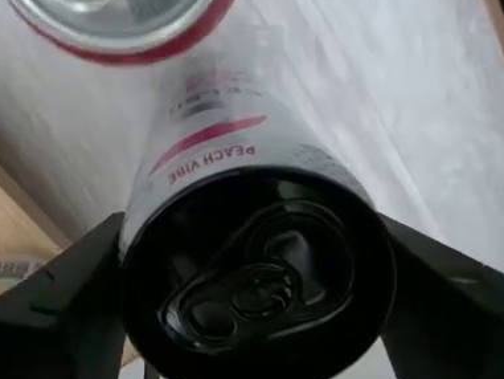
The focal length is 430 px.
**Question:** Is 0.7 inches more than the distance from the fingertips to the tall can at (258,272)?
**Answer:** No.

